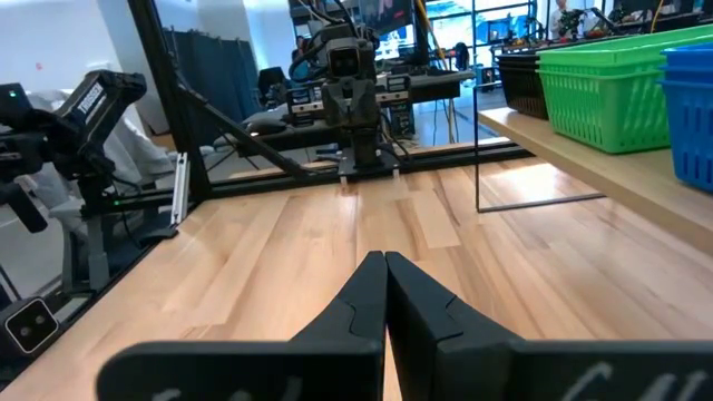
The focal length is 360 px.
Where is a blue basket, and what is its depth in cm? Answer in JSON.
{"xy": [689, 95], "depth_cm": 17.7}
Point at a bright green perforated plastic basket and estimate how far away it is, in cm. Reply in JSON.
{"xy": [605, 100], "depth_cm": 24.5}
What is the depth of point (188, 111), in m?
0.717
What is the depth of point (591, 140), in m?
0.280
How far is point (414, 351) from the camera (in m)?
0.074
